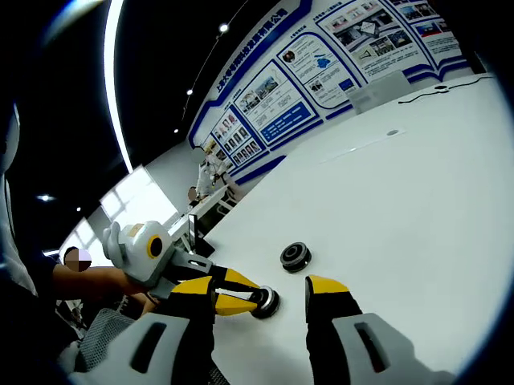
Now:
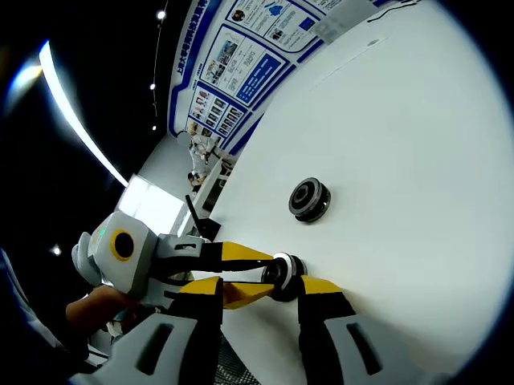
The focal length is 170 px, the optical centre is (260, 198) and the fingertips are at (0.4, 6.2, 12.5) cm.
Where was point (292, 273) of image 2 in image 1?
[270, 301]
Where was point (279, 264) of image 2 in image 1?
[263, 292]
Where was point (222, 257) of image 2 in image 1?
[225, 278]
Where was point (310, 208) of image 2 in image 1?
[295, 263]
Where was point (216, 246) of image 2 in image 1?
[222, 270]
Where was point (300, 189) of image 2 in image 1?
[292, 248]
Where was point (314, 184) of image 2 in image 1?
[302, 248]
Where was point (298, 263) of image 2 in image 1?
[276, 296]
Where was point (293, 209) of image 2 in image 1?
[282, 260]
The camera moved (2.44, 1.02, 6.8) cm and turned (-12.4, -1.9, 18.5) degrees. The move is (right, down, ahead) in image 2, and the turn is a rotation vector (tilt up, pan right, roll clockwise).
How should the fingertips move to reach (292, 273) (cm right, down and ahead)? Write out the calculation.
Same point in image 1: (270, 301)
Lens distortion: too large to triangulate
Depth by eye ≈ 12.2 cm
Right of the camera ≈ 2.5 cm
Down from the camera ≈ 5.9 cm
From the fingertips = (right, down, depth) − fingertips = (2.5, 5.9, 12.2) − (0.4, 6.2, 12.5) = (2.1, -0.3, -0.3) cm
Between the fingers? maybe
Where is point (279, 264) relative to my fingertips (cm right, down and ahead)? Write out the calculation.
Same point in image 1: (263, 292)
Lens distortion: too large to triangulate
Depth by eye ≈ 13.6 cm
Right of the camera ≈ 1.7 cm
Down from the camera ≈ 5.6 cm
From the fingertips = (right, down, depth) − fingertips = (1.7, 5.6, 13.6) − (0.4, 6.2, 12.5) = (1.3, -0.6, 1.1) cm
Between the fingers? maybe
